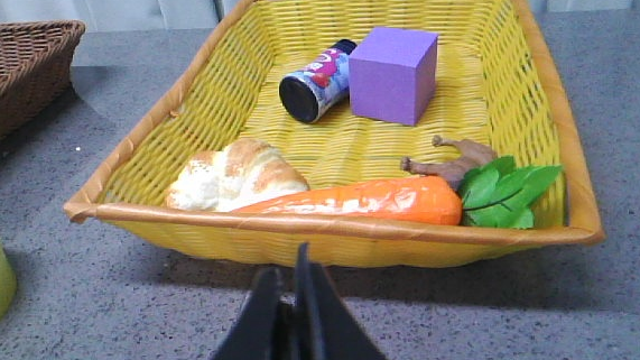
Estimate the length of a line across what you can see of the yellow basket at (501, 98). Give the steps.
Actual size ≈ 29.7 cm
Edges: (120, 143), (571, 114)
Size in pixels = sqrt((571 - 120)^2 + (143 - 114)^2) = 452 px
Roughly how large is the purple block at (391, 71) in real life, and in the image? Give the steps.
Actual size ≈ 8.1 cm
Edges: (388, 120), (395, 28)
Size in pixels = sqrt((395 - 388)^2 + (120 - 28)^2) = 92 px
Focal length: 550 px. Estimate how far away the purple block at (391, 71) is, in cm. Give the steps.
Distance from the camera = focal length * actual size / size in pixels = 550 * 8.1 / 92 = 48.4 cm
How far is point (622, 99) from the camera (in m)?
0.490
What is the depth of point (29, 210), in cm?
44.7
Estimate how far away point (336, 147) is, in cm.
46.2
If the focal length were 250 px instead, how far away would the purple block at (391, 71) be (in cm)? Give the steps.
Distance from the camera = focal length * actual size / size in pixels = 250 * 8.1 / 92 = 22.0 cm
